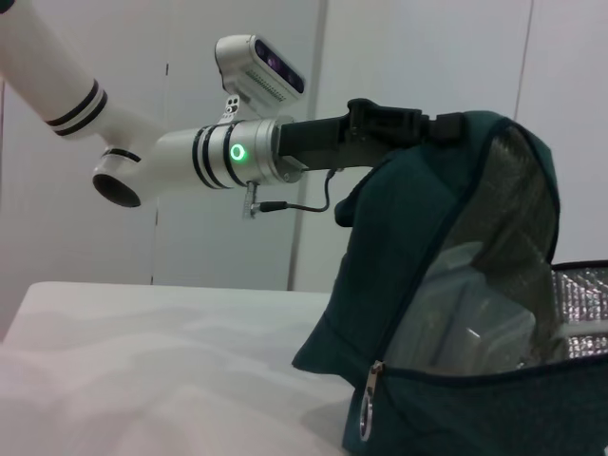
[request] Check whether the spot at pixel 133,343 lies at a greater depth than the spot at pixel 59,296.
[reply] no
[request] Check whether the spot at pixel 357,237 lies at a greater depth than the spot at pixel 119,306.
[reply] no
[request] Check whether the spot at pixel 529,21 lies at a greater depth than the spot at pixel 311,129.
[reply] yes
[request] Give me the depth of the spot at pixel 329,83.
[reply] 1250 millimetres
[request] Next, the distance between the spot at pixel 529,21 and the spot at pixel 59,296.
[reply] 644 millimetres
